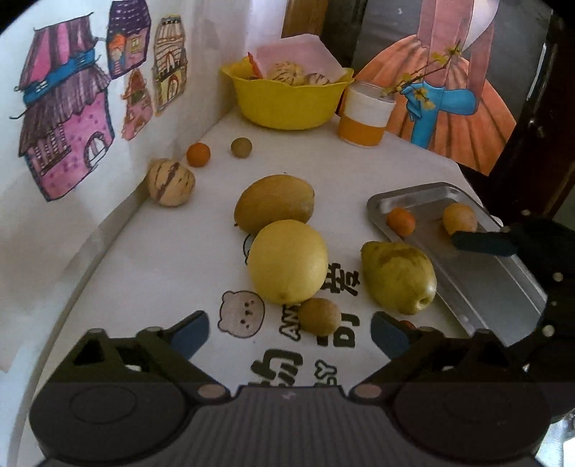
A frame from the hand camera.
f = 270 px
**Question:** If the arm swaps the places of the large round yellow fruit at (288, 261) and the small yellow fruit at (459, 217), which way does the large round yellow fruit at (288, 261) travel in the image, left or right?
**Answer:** right

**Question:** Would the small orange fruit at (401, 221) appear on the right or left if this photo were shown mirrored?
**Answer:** left

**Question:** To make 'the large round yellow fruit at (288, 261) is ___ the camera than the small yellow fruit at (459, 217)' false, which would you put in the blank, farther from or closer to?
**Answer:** farther from

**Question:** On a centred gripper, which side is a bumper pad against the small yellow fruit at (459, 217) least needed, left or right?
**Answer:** left

